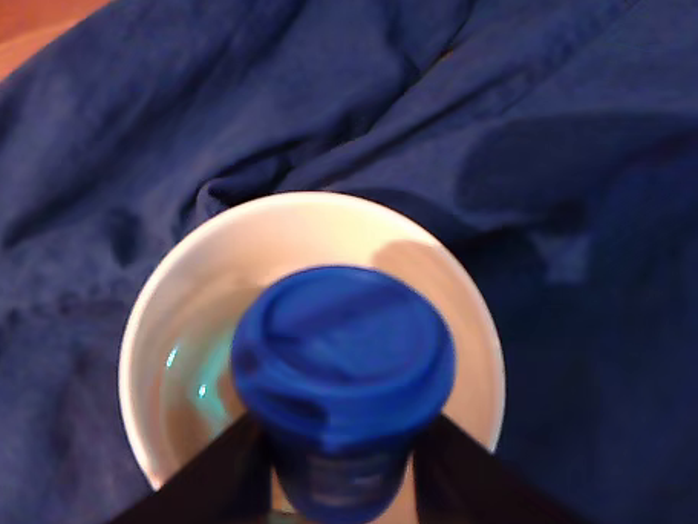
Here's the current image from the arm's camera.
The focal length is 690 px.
Which is farther from the spot the photo was taken from, the white ceramic coffee cup at [267, 239] or the dark blue rimmed coffee capsule at [342, 354]? Reply in plain English.
Looking at the white ceramic coffee cup at [267, 239] and the dark blue rimmed coffee capsule at [342, 354], the one further back is the white ceramic coffee cup.
Grasp planning: width of the dark blue rimmed coffee capsule at [342, 354] in metres? Reply in plain English.
A gripper closing on the dark blue rimmed coffee capsule at [342, 354] needs an opening of about 0.030 metres.
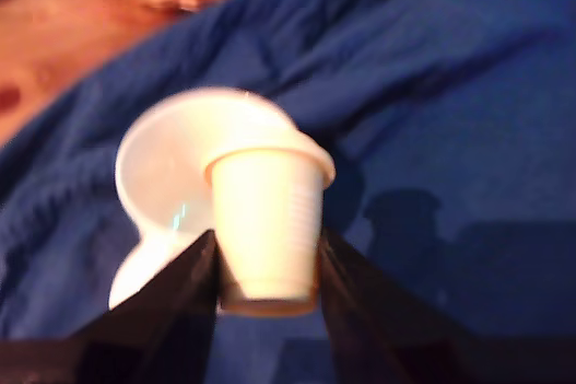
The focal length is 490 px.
Grasp planning: width of the cup at [268, 176] in metres? Reply in plain English.
A gripper closing on the cup at [268, 176] needs an opening of about 0.026 metres.
